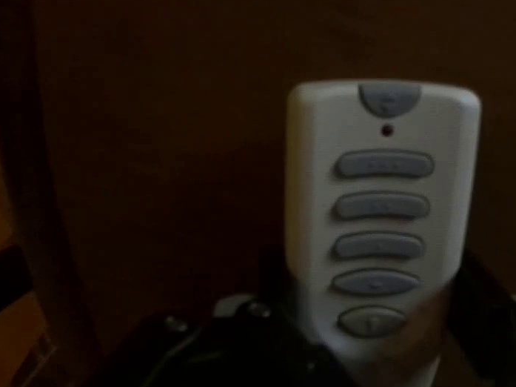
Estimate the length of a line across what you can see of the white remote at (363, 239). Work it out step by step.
Real size: about 4.8 cm
Edge pixels: (285, 233), (462, 248)
Size in pixels = sqrt((462 - 285)^2 + (248 - 233)^2) = 178 px
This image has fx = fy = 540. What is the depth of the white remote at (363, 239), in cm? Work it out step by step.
Depth = focal length * real size / size in pixels = 540 * 4.8 / 178 = 14.6 cm
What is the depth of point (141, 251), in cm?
18.2
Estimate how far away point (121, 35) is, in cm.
16.0
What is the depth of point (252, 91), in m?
0.166
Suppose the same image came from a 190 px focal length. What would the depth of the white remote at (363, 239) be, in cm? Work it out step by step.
Depth = focal length * real size / size in pixels = 190 * 4.8 / 178 = 5.1 cm
